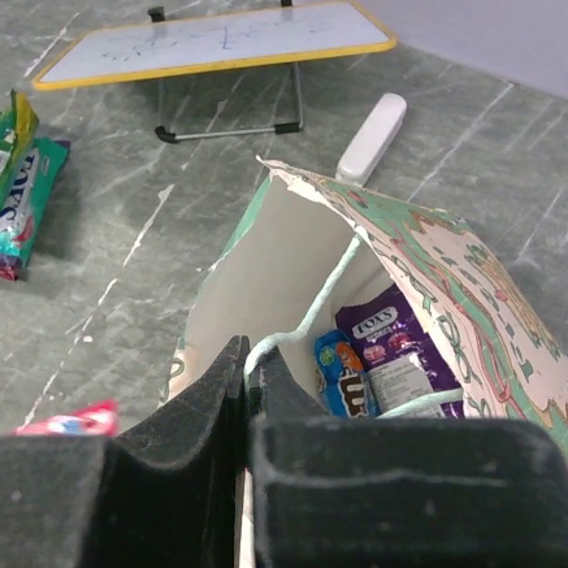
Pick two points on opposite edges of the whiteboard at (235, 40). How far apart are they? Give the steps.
Physical size ≈ 30.0 cm
Opposite edges: (51, 62), (380, 23)
Size in the image = sqrt((380 - 51)^2 + (62 - 23)^2) = 331 px
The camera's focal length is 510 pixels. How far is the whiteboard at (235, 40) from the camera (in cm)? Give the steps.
Depth = focal length * physical size / size in the image = 510 * 30.0 / 331 = 46.2 cm
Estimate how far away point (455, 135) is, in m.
0.537
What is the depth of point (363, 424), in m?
0.044
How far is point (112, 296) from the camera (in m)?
0.487
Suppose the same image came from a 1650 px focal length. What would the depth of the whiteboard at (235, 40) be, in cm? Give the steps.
Depth = focal length * physical size / size in the image = 1650 * 30.0 / 331 = 149.5 cm
